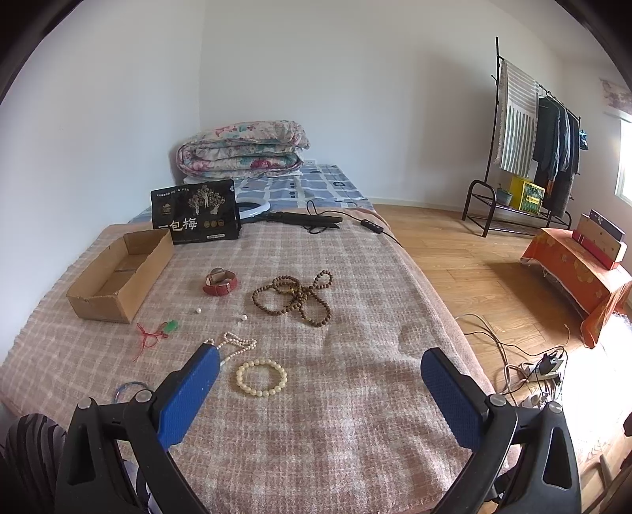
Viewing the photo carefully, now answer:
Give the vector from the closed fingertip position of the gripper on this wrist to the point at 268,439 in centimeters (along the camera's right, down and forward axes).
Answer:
(-5.5, 13.8, 8.3)

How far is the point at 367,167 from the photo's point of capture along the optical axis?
1.716 metres

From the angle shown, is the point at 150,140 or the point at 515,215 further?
the point at 515,215

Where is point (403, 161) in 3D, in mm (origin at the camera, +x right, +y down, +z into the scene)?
(678, -900, 1698)

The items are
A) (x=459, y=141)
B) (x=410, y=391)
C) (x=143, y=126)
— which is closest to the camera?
(x=410, y=391)

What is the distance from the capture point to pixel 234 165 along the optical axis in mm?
1182

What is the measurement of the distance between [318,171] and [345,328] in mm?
1307

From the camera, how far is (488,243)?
142.3cm

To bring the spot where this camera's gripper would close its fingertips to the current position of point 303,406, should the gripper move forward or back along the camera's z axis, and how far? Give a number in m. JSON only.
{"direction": "forward", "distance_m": 0.118}

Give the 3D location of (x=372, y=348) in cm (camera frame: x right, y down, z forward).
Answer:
(7.4, 10.0, 31.8)

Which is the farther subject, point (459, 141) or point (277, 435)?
point (459, 141)

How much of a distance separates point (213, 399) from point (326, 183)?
3.743 ft

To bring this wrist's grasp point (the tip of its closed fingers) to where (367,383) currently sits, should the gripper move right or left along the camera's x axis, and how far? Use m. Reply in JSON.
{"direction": "right", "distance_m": 0.060}

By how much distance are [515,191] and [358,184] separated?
1.379 meters

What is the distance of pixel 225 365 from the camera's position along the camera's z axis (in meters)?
0.287

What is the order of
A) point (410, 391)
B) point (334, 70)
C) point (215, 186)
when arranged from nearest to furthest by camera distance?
1. point (410, 391)
2. point (215, 186)
3. point (334, 70)

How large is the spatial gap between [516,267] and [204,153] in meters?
1.993

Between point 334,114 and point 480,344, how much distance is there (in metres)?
1.665

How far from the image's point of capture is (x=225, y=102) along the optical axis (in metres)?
1.328

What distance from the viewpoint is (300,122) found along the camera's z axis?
4.879ft

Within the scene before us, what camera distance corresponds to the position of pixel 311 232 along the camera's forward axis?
62.4 cm

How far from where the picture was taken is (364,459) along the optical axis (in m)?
0.196

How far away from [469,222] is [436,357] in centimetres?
211.3

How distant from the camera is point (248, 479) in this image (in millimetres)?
169

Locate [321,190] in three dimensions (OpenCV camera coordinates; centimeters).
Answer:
(1.5, -38.4, 106.0)

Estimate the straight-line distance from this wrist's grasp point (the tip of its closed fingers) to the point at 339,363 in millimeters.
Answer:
186

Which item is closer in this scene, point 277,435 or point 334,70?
point 277,435
